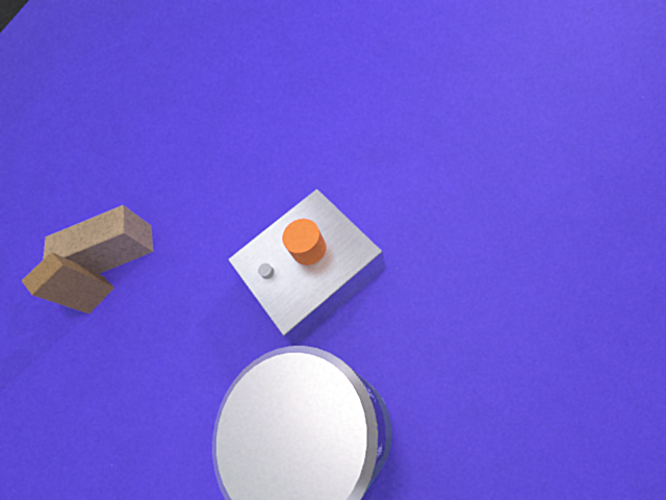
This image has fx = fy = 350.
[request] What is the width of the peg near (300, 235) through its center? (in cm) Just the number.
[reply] 2.8
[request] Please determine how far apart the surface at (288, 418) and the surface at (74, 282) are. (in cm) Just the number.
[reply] 25.8
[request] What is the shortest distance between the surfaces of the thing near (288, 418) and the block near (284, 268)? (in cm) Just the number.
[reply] 3.1
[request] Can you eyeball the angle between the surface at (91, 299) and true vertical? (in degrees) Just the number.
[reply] 0
